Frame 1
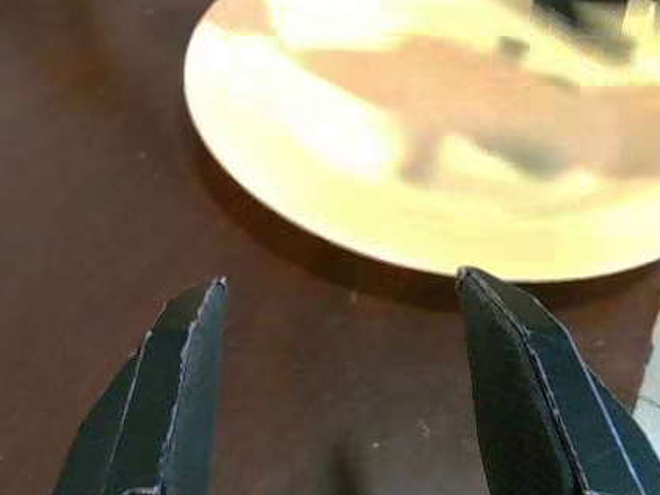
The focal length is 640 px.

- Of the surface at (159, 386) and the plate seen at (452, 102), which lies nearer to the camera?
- The surface at (159, 386).
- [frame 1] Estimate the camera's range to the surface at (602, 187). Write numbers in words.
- Twenty-three centimetres.
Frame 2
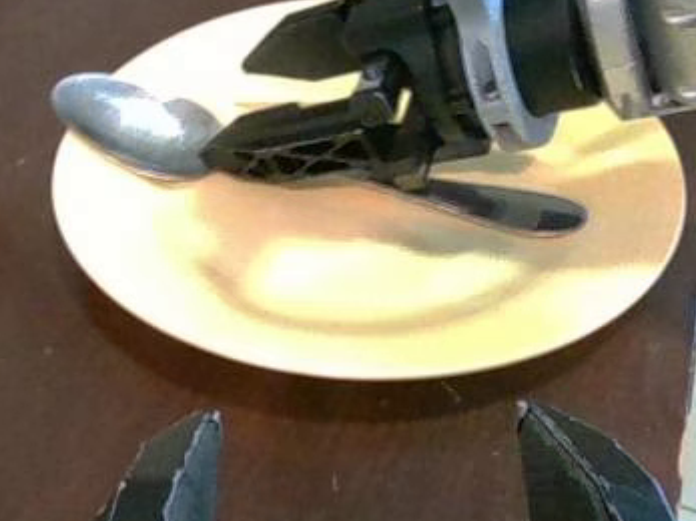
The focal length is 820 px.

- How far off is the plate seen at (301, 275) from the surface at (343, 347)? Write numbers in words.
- Four centimetres.
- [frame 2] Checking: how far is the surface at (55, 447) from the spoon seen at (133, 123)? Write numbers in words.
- Thirteen centimetres.
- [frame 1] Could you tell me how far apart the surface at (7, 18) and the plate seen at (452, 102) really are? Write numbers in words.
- Twenty-three centimetres.
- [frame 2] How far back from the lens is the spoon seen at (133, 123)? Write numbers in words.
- Thirty centimetres.
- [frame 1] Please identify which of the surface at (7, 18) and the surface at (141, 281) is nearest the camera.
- The surface at (141, 281).
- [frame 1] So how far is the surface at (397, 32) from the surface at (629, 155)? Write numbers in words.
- Eleven centimetres.
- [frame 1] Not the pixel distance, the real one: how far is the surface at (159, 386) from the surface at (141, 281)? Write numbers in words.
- Fourteen centimetres.
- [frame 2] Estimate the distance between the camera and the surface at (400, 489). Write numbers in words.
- Twenty-three centimetres.
